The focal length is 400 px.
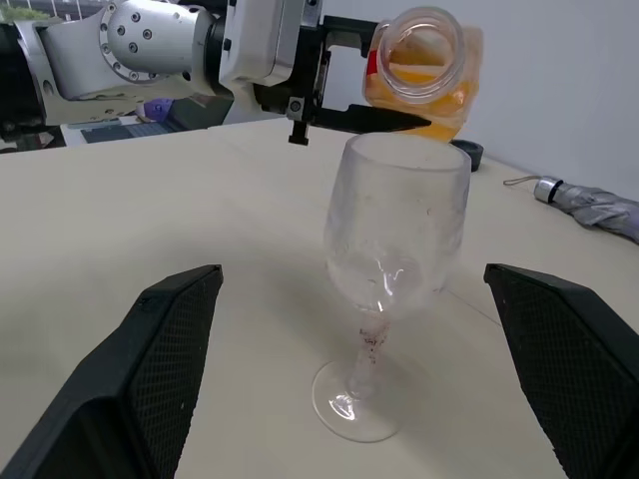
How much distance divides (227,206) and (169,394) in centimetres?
44.0

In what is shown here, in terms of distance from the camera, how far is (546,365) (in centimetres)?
7.8

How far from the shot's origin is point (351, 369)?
29.1cm

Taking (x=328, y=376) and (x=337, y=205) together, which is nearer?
(x=337, y=205)

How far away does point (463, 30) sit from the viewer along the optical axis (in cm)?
20.0

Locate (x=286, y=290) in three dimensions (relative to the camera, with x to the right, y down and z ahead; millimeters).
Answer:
(-27, 48, 363)

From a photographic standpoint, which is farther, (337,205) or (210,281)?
(337,205)

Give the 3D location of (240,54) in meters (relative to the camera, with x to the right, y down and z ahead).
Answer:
(-0.036, -0.089, 0.187)

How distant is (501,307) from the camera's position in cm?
9.8

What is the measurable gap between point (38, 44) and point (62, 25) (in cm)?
2.0

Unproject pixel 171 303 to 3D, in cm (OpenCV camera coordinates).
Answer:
(-2.7, 1.2, 7.4)

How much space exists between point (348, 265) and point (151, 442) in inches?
5.79

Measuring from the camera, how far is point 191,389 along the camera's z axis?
7.9cm

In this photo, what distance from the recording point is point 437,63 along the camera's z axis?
208 mm

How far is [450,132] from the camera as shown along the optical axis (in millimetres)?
235

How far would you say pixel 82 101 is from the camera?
0.266 m

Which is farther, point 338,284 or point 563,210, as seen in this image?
point 563,210

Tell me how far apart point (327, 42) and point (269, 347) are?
220 mm

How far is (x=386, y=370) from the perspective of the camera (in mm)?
291

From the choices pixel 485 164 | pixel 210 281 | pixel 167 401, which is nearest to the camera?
pixel 167 401

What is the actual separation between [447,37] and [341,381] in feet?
0.745

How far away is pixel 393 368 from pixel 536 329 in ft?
0.740

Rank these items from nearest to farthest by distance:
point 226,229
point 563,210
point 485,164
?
point 226,229, point 563,210, point 485,164
